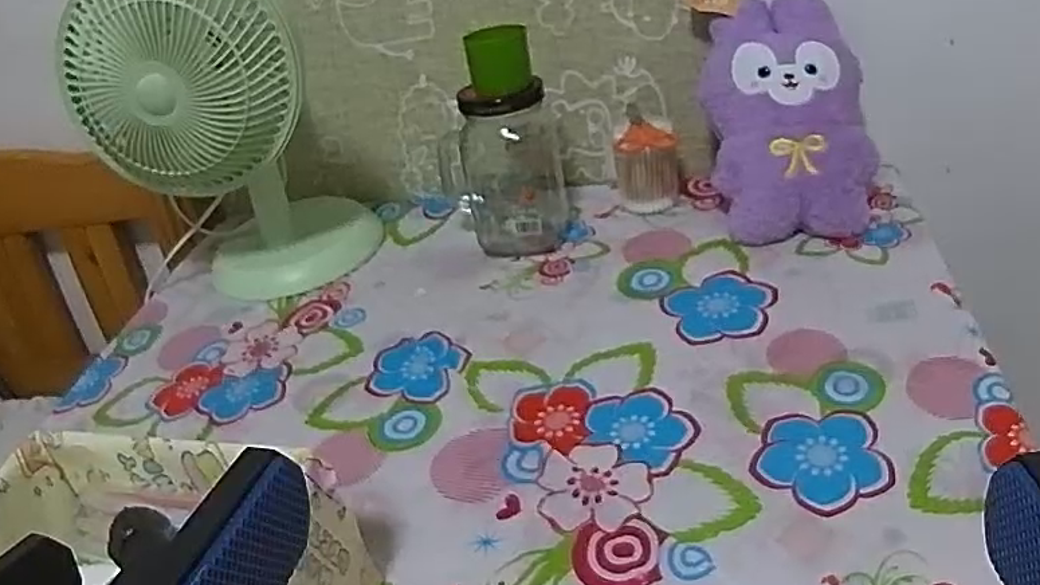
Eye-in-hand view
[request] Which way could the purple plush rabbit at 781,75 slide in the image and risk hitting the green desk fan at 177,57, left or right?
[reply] left
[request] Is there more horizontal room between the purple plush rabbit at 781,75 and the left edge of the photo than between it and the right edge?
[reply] yes
